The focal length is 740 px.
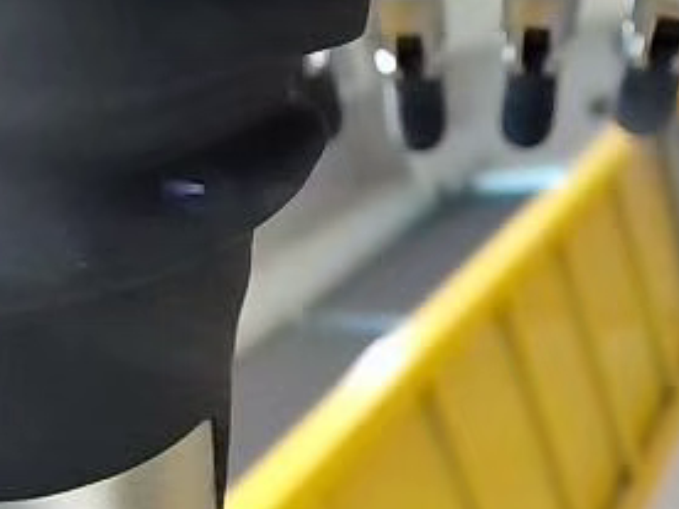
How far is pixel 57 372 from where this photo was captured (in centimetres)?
7.3

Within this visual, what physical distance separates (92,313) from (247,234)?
16 mm

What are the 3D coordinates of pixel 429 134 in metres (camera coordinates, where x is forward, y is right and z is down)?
(0.157, 0.020, -0.026)

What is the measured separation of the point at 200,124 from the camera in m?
0.064

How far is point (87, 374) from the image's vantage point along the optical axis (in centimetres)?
7.4

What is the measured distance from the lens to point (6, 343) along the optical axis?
7.0 centimetres

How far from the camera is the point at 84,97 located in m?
0.056

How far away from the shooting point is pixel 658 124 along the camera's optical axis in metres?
0.150

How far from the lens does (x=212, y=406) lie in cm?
8.7

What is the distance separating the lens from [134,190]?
6.3 cm

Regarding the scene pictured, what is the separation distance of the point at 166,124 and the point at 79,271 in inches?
0.54

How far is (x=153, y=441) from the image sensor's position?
0.273ft

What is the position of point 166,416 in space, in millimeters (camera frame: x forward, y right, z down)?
(82, -18, 17)

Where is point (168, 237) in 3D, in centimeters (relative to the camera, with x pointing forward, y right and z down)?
(6.5, -1.4, -0.1)
